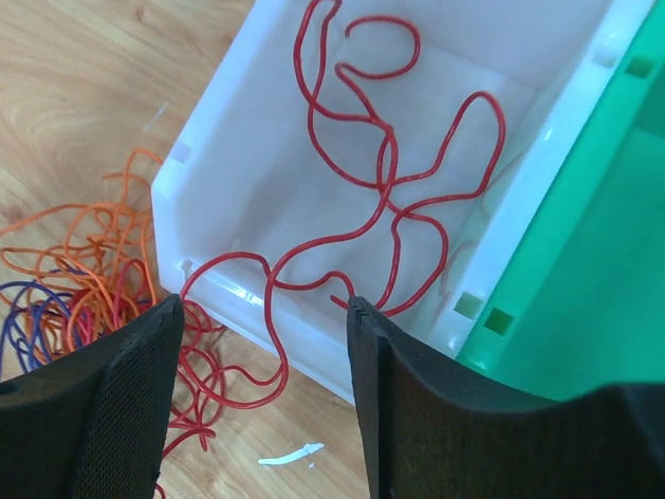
Subtracting the depth of the spot at x=52, y=367 from that of the spot at x=533, y=56 gives 12.5 centimeters.
The camera sees the spot at x=472, y=398 at a depth of 7.2 centimeters.
When the spot at x=273, y=408 and the spot at x=16, y=69 are compared by distance to the camera, the closer is the spot at x=273, y=408.
Looking through the camera, the spot at x=357, y=69 is about 23.8 centimeters away.
